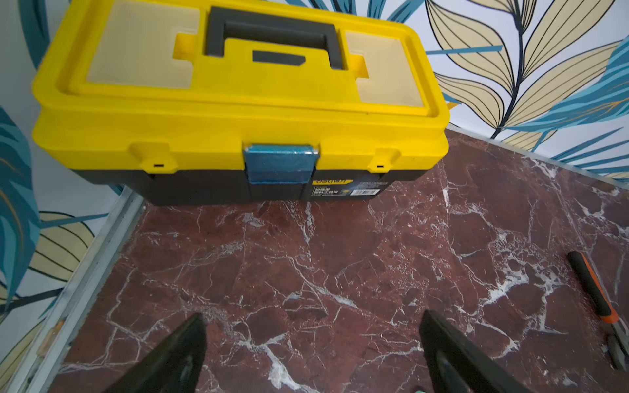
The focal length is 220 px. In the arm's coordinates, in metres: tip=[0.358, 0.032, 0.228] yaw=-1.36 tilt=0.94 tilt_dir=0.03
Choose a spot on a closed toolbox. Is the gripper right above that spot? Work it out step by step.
Closed toolbox: pixel (238, 112)
Going straight down, the gripper lands at: (273, 312)
Offset right in the picture ≈ -0.052 m
Offset up in the picture ≈ 0.133 m
Picture right, in the arm's axes = (cos(yaw), sin(yaw)) = (cos(-1.36), sin(-1.36)) = (0.209, -0.978)
Picture up, in the arm's axes = (-sin(yaw), cos(yaw)) = (0.978, 0.209)
Move = offset right * picture right + offset up * picture up = -0.052 * (0.209, -0.978) + 0.133 * (0.978, 0.209) = (0.119, 0.079) m
Target = tip + move = (0.358, 0.032) + (0.119, 0.079) = (0.477, 0.111) m
Length of the move = sqrt(0.119^2 + 0.079^2) = 0.143 m
Lined up (within 0.02 m)? 0.143 >= 0.02, so no
